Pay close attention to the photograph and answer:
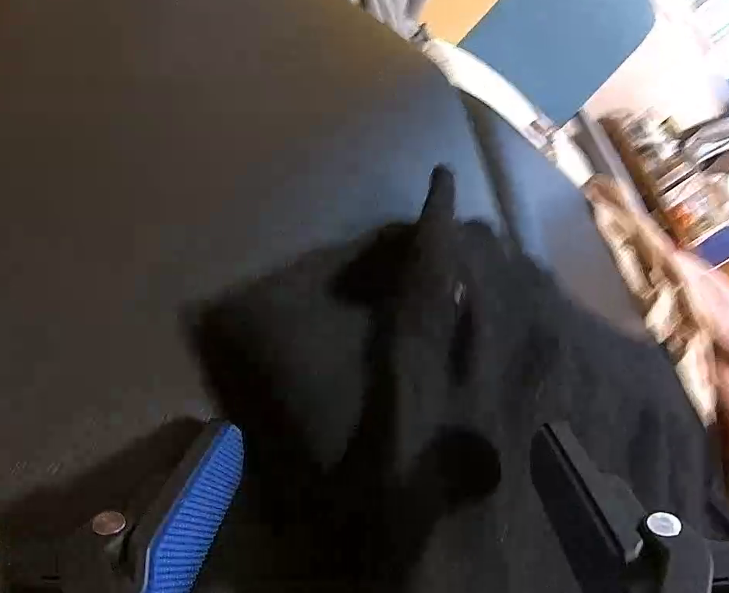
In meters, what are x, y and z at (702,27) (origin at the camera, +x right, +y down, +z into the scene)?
(1.142, -0.923, 1.142)

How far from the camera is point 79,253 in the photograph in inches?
4.81

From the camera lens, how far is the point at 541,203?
1.312ft

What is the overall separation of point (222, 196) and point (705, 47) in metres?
1.784

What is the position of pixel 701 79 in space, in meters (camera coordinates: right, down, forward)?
(1.186, -0.776, 1.267)

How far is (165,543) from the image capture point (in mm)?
71

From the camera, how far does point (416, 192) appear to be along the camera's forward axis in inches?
10.22

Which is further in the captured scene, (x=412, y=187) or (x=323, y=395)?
(x=412, y=187)

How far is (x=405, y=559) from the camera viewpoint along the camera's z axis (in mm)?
112

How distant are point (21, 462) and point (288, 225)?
12.7cm

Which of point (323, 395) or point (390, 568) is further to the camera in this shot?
point (323, 395)

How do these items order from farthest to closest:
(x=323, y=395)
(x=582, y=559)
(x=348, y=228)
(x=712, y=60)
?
1. (x=712, y=60)
2. (x=348, y=228)
3. (x=323, y=395)
4. (x=582, y=559)

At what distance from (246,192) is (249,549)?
0.125 metres

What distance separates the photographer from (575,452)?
97mm

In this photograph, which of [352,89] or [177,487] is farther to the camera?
[352,89]

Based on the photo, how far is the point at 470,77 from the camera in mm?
751

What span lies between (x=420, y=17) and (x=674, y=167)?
1.025 m

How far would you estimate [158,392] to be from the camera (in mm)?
120

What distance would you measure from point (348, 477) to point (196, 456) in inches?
1.80

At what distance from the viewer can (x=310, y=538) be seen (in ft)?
0.395

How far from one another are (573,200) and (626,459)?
34.7 cm

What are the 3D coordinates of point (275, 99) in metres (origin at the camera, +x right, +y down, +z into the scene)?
(-0.044, -0.096, 0.218)

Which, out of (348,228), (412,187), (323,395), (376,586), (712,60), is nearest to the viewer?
(376,586)
